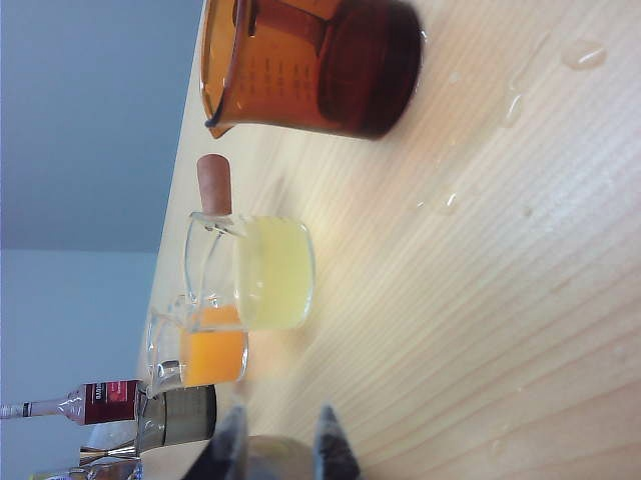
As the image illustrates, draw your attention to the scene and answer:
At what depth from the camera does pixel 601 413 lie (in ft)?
0.30

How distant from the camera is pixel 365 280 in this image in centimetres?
17.9

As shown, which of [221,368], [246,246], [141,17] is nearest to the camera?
[246,246]

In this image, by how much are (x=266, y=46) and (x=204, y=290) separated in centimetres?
13.7

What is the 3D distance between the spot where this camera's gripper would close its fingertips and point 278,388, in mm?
173

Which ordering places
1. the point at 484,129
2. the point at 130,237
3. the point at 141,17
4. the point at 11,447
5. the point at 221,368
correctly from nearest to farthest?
1. the point at 484,129
2. the point at 221,368
3. the point at 141,17
4. the point at 11,447
5. the point at 130,237

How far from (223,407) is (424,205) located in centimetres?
29.4

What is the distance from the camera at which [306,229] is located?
23.2 cm

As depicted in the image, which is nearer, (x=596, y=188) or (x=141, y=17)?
(x=596, y=188)

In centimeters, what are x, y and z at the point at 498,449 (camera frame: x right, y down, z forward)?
(4.4, 5.4, 11.6)

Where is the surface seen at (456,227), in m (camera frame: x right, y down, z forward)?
(0.038, -0.003, 0.134)

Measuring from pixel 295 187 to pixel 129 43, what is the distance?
166.7 centimetres

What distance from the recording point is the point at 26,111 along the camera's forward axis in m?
1.74

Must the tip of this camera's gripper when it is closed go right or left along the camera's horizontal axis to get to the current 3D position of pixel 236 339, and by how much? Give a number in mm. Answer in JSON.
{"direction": "left", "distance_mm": 53}

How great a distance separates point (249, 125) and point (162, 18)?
1.50m

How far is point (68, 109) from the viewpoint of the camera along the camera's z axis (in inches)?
69.94

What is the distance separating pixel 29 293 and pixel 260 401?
2573 mm

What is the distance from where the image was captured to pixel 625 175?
3.57 inches

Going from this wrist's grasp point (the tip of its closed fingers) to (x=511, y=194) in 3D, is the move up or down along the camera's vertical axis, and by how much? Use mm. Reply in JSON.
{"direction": "up", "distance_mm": 48}

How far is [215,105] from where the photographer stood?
16.4 cm

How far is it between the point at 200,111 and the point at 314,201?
35.8 centimetres

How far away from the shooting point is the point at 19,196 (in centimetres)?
209.9

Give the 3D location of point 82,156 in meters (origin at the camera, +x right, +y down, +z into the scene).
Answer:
(-1.057, -0.357, 1.986)

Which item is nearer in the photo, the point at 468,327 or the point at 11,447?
the point at 468,327

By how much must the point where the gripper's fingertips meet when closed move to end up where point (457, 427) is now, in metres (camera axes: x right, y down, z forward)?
(0.046, 0.017, 0.034)

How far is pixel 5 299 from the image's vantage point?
2310 mm

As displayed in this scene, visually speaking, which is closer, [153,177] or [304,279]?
[304,279]
